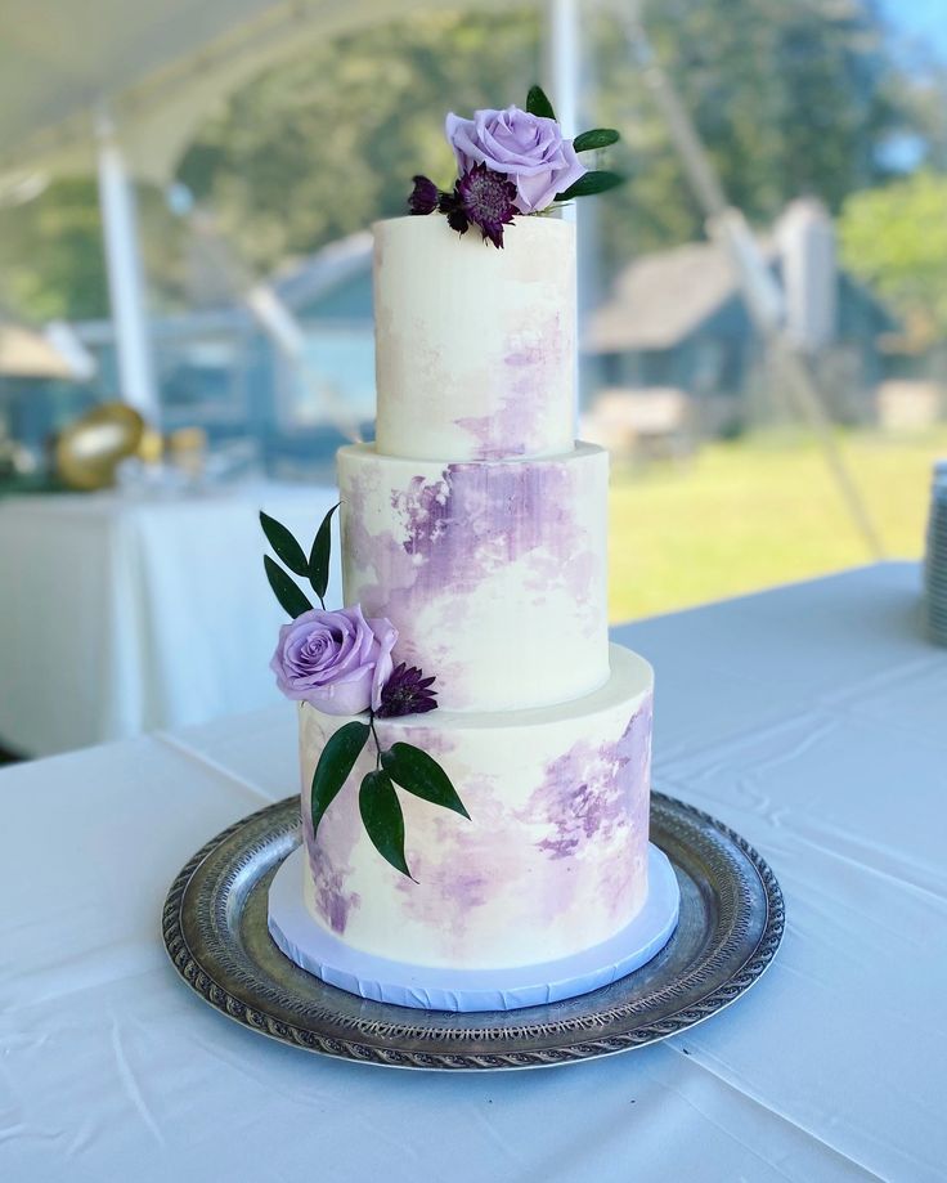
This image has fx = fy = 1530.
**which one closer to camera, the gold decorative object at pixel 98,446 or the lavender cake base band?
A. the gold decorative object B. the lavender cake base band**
B

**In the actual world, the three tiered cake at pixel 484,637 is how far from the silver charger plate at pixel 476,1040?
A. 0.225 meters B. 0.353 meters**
A

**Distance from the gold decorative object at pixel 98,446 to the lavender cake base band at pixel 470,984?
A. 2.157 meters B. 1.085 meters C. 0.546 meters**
A

